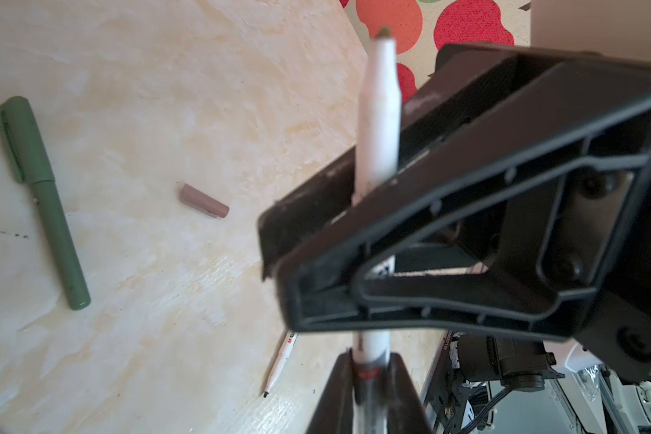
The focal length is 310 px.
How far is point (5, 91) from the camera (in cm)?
21.2
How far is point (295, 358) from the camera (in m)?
0.297
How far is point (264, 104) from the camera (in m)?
0.391
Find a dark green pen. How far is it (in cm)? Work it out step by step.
Location: (17, 123)
Edge pixels: (9, 99), (78, 309)
Apparent span = sqrt((78 - 9)^2 + (309 - 99)^2) = 221 px
Real span ≈ 13.6 cm
Depth = focal length * real span / apparent span = 310 * 13.6 / 221 = 19.1 cm
